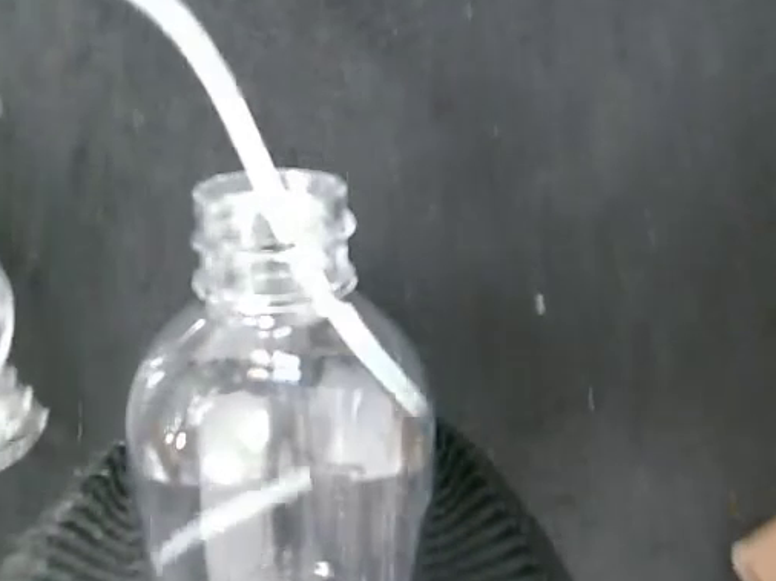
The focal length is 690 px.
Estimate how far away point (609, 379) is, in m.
0.152
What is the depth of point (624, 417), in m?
0.156
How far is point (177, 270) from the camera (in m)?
0.145
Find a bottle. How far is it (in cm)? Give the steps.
Pixel: (281, 466)
Opposite edges: (128, 442), (431, 442)
Span in pixels = 431 - 128 = 303 px
Real span ≈ 4.7 cm
Depth = focal length * real span / span in pixels = 690 * 4.7 / 303 = 10.7 cm
